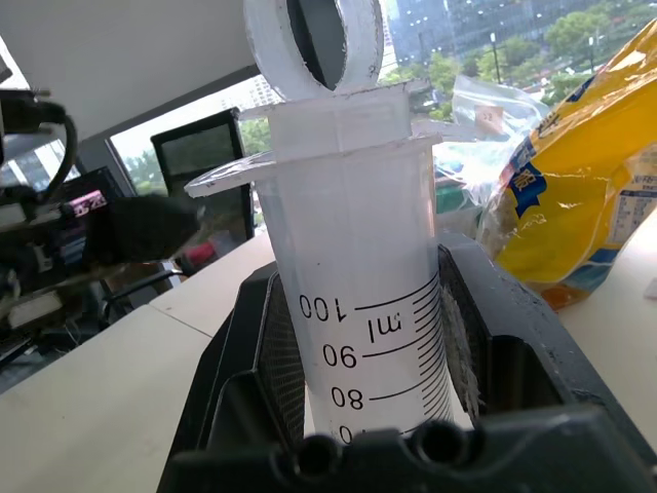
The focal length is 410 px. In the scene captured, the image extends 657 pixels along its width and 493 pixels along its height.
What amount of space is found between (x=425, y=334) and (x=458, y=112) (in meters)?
0.36

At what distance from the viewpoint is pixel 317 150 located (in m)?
0.07

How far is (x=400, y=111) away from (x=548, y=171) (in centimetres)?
24.8

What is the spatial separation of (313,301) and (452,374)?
3.6cm

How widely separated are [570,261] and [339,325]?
10.52 inches

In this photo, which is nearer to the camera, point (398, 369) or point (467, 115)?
point (398, 369)

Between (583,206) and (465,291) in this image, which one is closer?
(465,291)

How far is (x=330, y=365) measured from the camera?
0.269 feet

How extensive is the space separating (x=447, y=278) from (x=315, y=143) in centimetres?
3.8

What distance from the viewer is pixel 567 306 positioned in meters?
0.31

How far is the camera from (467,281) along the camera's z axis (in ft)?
0.24

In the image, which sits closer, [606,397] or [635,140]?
[606,397]

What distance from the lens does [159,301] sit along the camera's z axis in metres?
0.56

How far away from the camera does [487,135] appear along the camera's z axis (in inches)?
14.18

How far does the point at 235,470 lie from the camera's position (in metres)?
0.06

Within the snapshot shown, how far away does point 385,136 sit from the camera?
70mm

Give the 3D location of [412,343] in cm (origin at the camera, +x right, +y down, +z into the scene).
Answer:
(1.7, 2.0, 8.1)

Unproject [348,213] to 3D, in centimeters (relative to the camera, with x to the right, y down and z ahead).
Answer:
(0.4, -0.5, 7.1)

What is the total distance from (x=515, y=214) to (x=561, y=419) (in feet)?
0.90

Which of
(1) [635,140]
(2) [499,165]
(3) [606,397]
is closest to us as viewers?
(3) [606,397]

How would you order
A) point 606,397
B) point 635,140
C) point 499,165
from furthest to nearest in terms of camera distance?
1. point 499,165
2. point 635,140
3. point 606,397

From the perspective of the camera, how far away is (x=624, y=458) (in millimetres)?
48

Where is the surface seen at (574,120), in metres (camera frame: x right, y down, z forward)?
(0.168, -0.083, 0.272)
